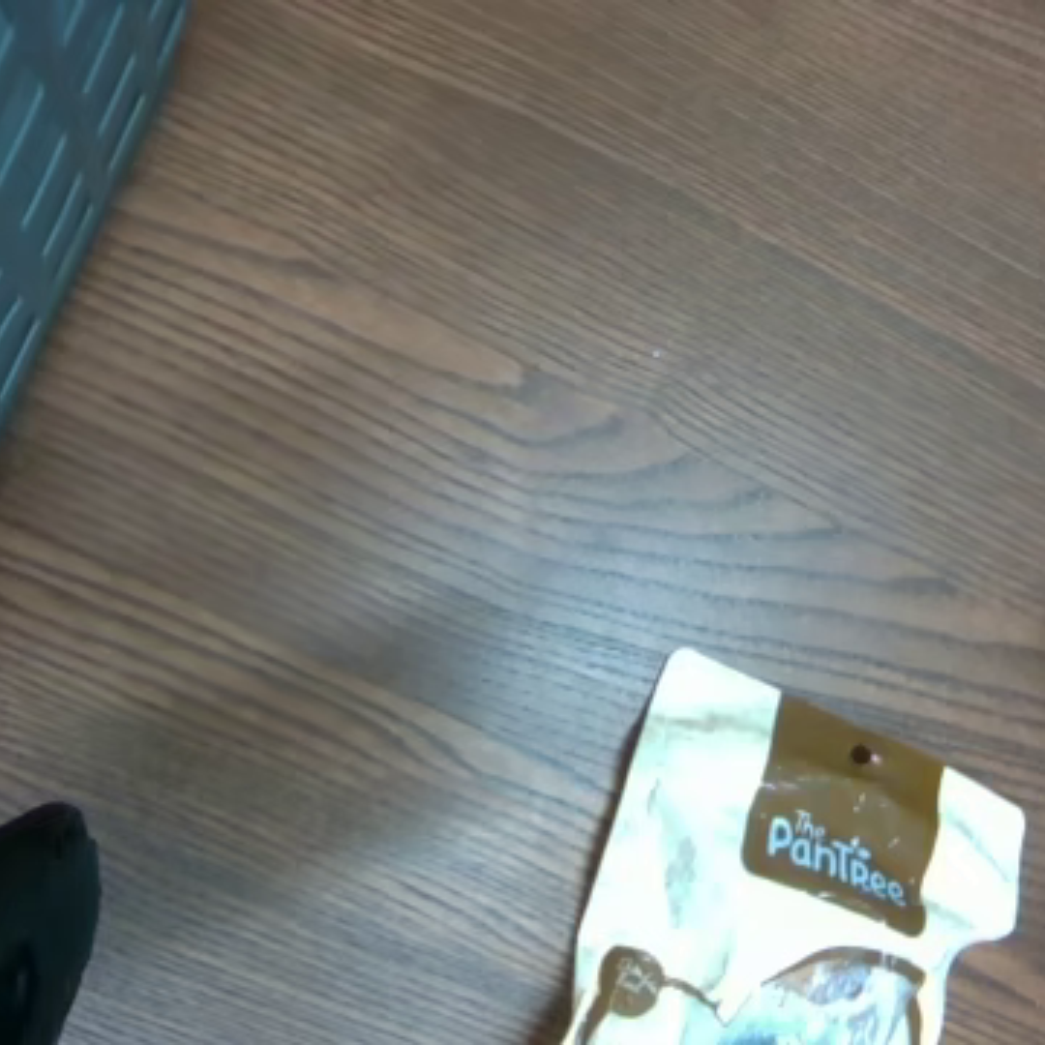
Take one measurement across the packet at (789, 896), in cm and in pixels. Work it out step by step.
Actual span ≈ 13.8 cm
Edge pixels: (606, 839), (958, 950)
Span in pixels = √((958 − 606)² + (950 − 839)²) = 369 px
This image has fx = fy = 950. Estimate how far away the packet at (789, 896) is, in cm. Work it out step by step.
Depth = focal length × actual span ÷ span in pixels = 950 × 13.8 ÷ 369 = 35.5 cm
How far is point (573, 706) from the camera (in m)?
0.330
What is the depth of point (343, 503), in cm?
32.0
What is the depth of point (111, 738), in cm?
29.6
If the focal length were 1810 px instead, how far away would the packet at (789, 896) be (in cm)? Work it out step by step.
Depth = focal length × actual span ÷ span in pixels = 1810 × 13.8 ÷ 369 = 67.7 cm
